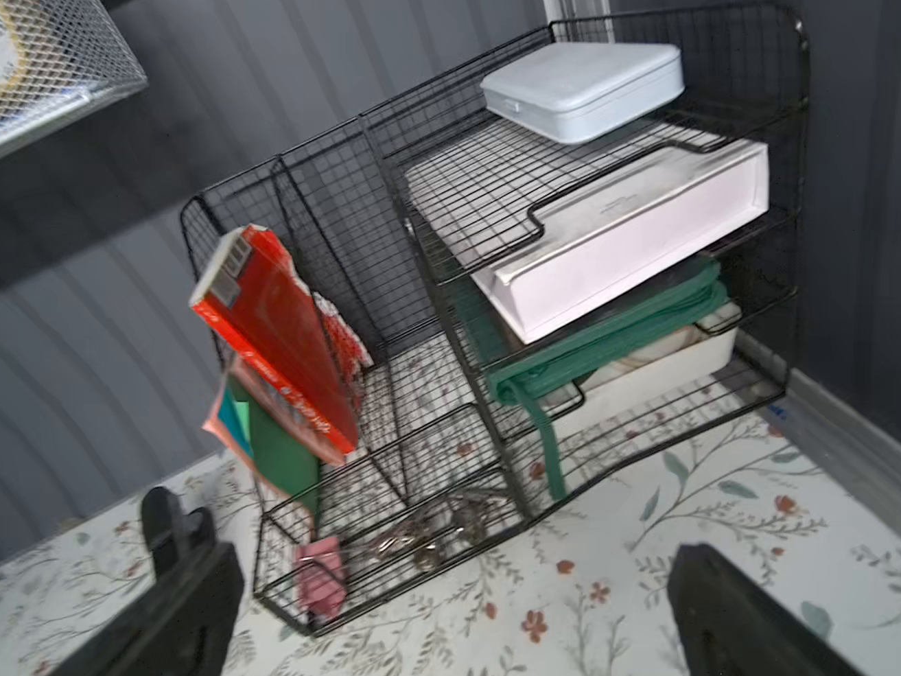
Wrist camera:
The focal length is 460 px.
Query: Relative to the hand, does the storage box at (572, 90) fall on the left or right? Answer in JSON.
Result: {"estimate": "right"}
